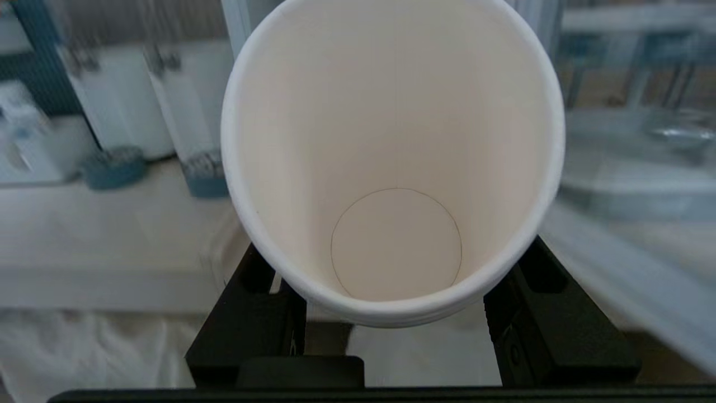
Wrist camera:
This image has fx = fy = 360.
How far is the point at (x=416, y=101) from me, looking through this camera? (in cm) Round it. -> 13 centimetres
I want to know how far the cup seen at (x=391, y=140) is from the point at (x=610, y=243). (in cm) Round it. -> 48 centimetres
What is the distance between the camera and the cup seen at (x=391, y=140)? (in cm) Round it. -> 14 centimetres
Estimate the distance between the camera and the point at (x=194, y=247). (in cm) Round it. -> 54 centimetres
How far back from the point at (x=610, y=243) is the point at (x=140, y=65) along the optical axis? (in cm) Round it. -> 25 centimetres
